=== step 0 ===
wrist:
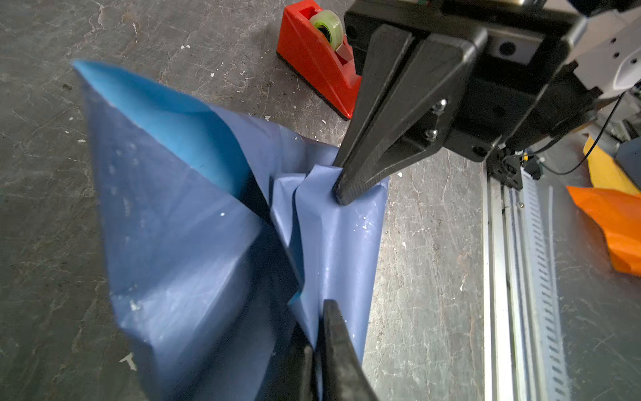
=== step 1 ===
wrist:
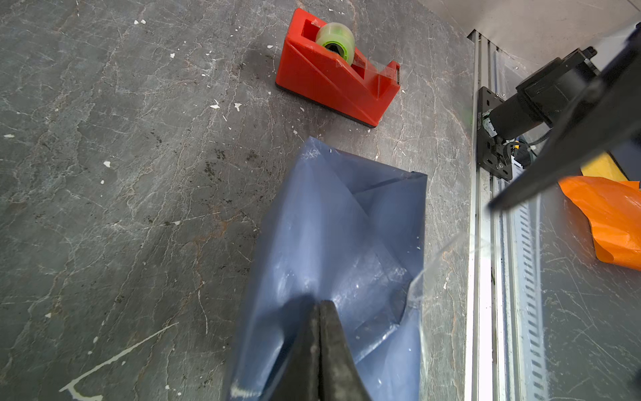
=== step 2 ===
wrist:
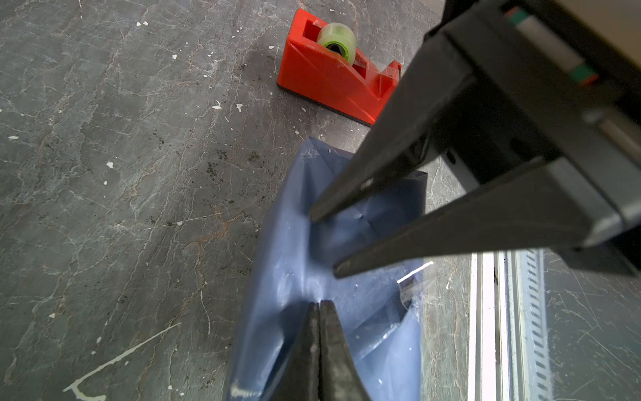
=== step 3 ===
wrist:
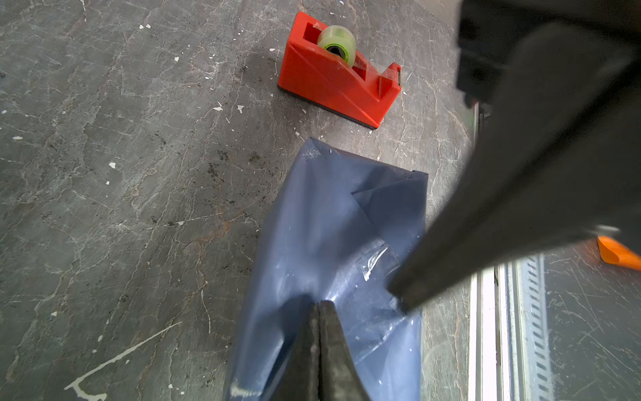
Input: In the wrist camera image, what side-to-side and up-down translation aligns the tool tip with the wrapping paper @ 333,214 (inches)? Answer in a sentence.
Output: I'd say 0.2 inches to the right and 1.3 inches up.
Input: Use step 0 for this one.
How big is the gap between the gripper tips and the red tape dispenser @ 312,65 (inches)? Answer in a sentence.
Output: The gap is 12.3 inches.
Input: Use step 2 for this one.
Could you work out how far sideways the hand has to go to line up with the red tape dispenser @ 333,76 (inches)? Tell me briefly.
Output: Best guess: 0.6 inches to the right.
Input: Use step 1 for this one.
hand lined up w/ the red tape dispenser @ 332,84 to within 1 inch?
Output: No.
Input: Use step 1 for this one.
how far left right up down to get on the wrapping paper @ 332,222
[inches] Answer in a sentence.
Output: Move 0.2 inches to the right and 1.2 inches up.
